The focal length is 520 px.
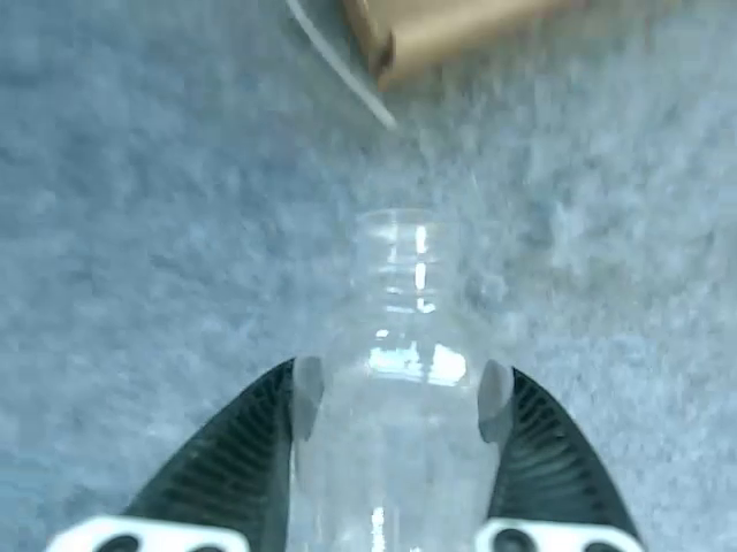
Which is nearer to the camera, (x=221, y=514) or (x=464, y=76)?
(x=221, y=514)

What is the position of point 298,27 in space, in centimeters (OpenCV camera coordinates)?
(-2.7, -8.0, 16.7)

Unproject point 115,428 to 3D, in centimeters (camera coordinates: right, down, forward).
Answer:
(-9.3, 5.3, 18.2)

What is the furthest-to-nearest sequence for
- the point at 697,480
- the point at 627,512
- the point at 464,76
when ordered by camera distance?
the point at 697,480, the point at 464,76, the point at 627,512

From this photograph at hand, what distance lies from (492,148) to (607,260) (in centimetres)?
6.0

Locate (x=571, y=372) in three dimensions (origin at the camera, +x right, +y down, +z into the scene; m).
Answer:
(0.072, 0.036, 0.196)

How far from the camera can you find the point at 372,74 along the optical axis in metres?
0.169

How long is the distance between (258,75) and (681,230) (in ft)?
0.522

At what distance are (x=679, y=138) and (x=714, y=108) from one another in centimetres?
1.6

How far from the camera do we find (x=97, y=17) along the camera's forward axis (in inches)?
6.32

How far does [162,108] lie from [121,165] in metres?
0.023

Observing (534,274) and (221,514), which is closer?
(221,514)

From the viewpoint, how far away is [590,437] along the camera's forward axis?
203 millimetres

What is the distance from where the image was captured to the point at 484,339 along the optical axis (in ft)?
0.626

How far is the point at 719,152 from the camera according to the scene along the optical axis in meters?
0.188

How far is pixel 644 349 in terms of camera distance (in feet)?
0.651

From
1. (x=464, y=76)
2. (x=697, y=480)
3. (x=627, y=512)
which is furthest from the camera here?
(x=697, y=480)

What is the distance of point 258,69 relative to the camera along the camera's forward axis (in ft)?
0.551

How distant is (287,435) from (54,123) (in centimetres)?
13.2

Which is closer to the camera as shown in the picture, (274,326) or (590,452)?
(590,452)

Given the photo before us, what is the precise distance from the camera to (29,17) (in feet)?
0.520

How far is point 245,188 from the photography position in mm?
174
